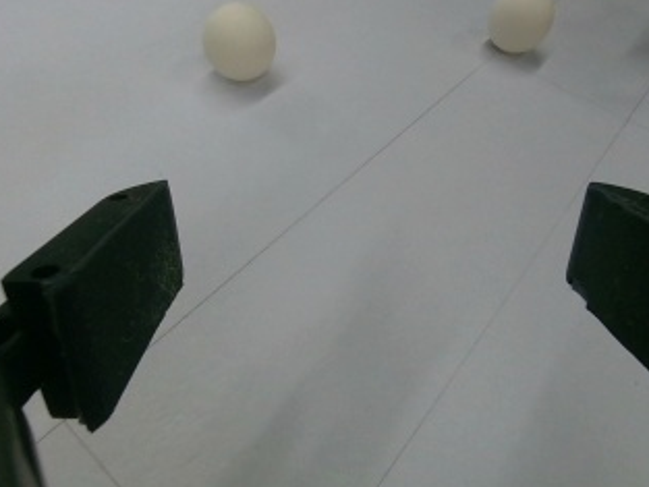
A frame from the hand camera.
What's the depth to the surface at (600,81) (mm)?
281

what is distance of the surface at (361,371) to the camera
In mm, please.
163

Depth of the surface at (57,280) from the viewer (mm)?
64

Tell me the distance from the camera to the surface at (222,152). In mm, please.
225

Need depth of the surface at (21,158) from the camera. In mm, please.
216

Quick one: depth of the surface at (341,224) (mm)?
202

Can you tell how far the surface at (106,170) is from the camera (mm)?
214

